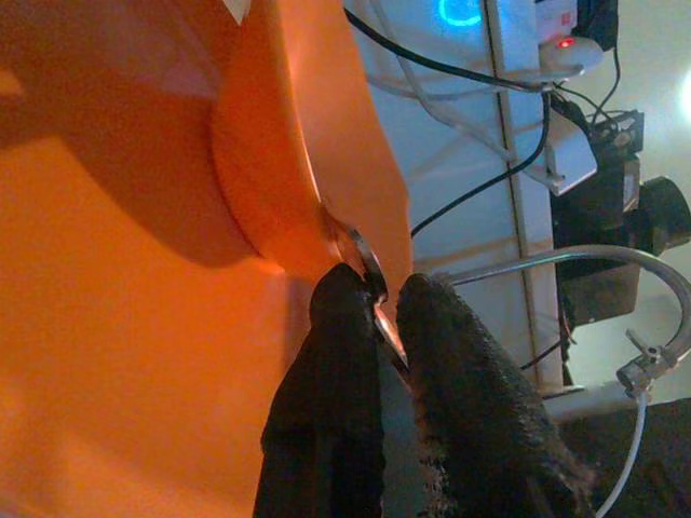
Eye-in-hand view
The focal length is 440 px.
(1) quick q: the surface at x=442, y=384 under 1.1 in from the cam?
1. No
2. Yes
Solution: 1.
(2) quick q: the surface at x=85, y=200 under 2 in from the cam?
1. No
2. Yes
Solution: 1.
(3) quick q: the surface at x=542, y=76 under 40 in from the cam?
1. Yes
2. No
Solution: 1.
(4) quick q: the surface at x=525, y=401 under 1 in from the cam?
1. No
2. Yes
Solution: 1.
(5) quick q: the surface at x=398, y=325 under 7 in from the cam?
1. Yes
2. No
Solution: 1.
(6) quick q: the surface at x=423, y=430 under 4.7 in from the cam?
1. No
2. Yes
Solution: 2.
